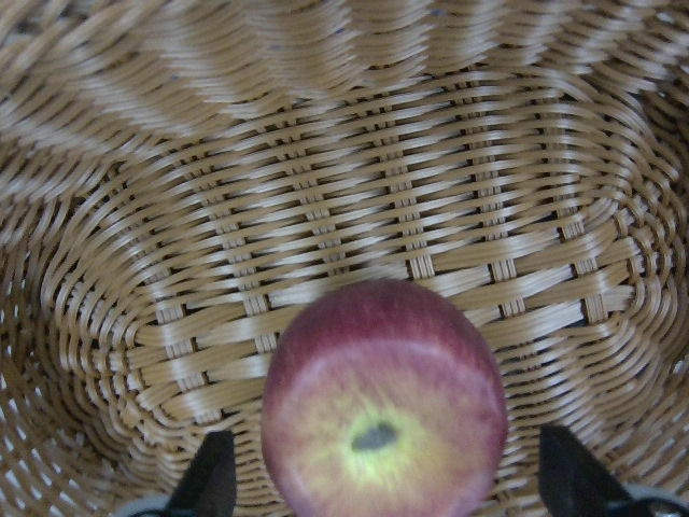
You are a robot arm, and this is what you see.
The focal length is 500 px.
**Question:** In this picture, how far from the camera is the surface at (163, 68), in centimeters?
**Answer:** 14.0

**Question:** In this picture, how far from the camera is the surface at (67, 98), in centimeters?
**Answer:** 13.6

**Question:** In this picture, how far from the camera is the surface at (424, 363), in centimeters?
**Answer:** 13.1

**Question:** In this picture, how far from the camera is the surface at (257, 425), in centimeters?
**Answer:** 20.6

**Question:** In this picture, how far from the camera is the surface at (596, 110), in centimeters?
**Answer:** 18.5

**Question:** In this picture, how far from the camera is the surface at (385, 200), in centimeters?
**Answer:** 18.5

